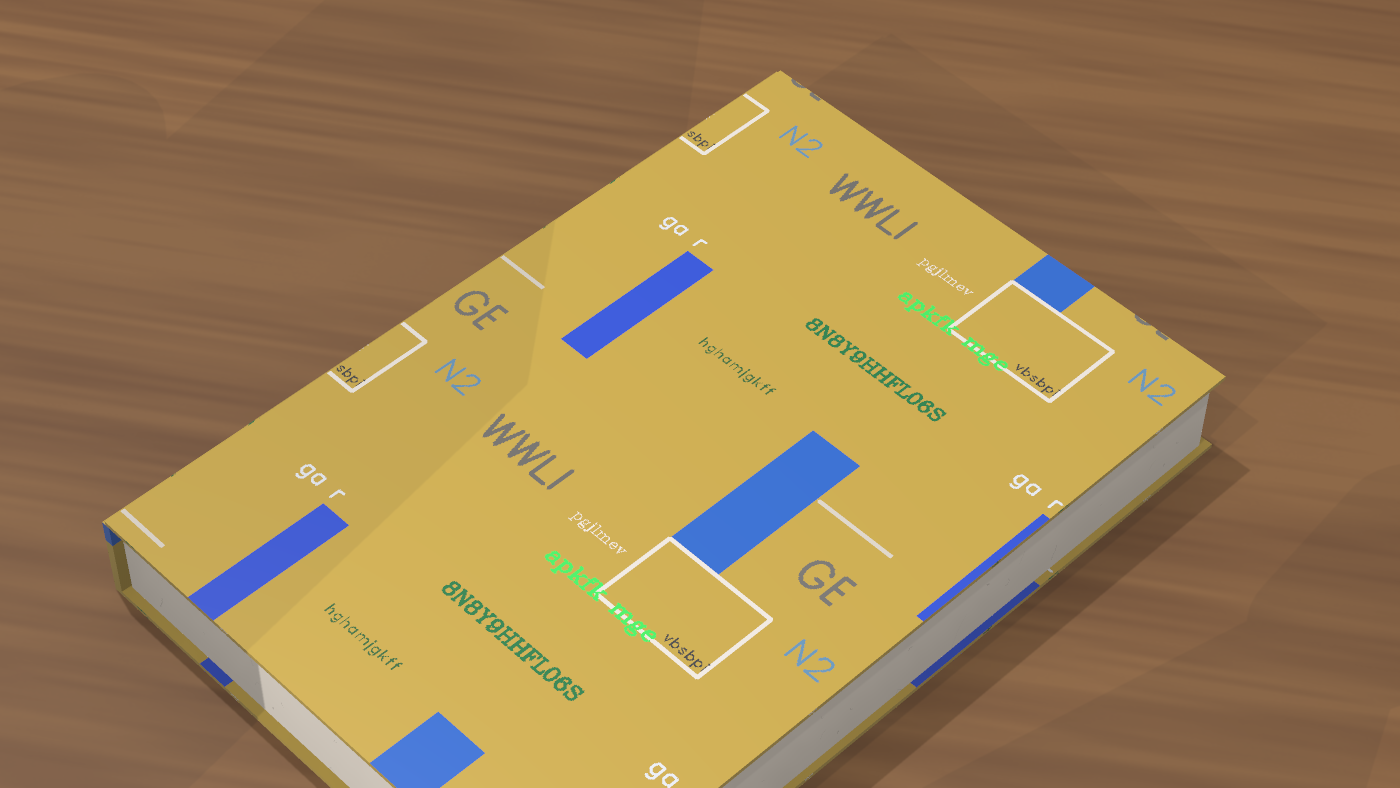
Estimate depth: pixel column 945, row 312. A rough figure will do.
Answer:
591 mm
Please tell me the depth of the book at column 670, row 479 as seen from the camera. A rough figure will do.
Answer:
563 mm
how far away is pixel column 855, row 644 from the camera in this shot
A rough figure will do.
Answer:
539 mm
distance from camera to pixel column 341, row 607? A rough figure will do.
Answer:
543 mm
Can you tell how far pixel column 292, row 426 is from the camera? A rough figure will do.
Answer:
571 mm
